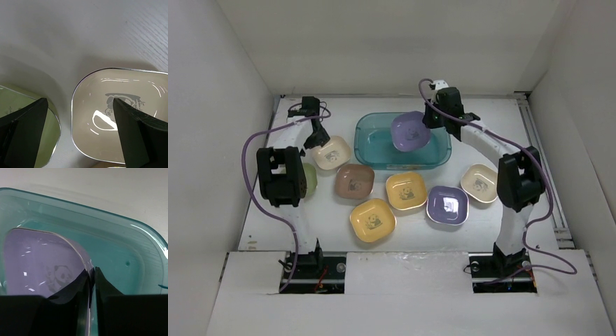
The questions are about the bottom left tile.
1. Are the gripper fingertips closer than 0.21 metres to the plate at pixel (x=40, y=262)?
Yes
